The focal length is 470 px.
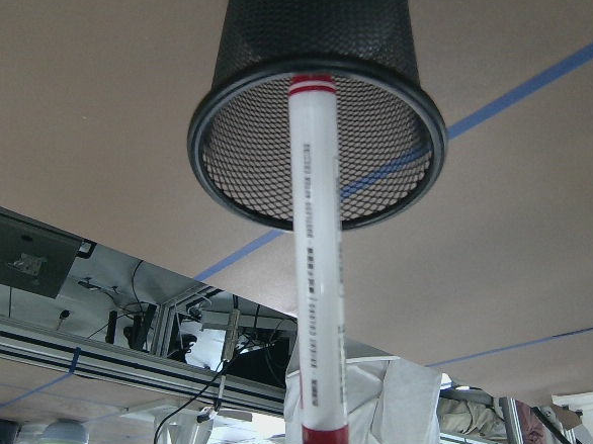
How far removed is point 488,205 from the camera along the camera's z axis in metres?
0.374

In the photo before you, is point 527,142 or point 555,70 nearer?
point 555,70

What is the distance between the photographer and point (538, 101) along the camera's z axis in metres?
0.282

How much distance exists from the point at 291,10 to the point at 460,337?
0.571 m

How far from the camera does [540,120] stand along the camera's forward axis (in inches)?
11.61

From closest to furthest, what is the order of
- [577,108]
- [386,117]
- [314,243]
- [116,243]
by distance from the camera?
1. [314,243]
2. [386,117]
3. [577,108]
4. [116,243]

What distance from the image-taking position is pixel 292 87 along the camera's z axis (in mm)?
132

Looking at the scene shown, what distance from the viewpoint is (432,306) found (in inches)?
21.87

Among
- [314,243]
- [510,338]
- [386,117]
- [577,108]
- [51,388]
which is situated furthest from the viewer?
[51,388]

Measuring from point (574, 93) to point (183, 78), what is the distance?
0.230 m

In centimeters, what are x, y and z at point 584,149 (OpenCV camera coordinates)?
(19.1, -4.8, 31.4)

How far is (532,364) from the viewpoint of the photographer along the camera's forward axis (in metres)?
0.726

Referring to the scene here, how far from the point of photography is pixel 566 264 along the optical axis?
45.0cm

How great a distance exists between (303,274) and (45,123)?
267 millimetres

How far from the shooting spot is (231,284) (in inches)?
20.63

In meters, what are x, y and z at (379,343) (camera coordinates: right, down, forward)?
(0.120, 0.175, 0.677)

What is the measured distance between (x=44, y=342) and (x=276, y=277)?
2.274 ft

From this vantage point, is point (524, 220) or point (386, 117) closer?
point (386, 117)

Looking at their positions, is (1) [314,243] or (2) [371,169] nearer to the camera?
(1) [314,243]

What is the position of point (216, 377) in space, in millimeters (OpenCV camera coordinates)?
(-204, 396, 1191)

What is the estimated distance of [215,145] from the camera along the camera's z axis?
19.9 cm

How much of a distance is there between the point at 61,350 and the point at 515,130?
97.4 cm

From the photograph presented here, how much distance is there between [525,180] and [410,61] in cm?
21.2
